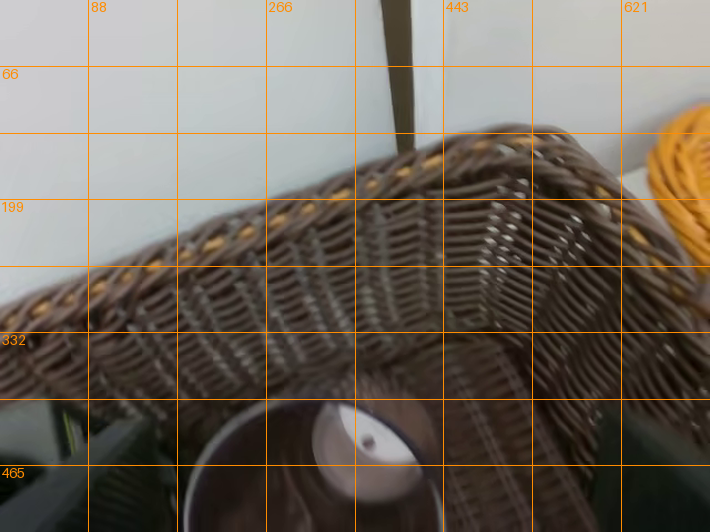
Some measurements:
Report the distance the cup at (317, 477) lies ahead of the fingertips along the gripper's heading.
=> 4.5 in
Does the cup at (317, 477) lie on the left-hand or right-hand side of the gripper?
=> left
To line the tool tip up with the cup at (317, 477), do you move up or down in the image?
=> down
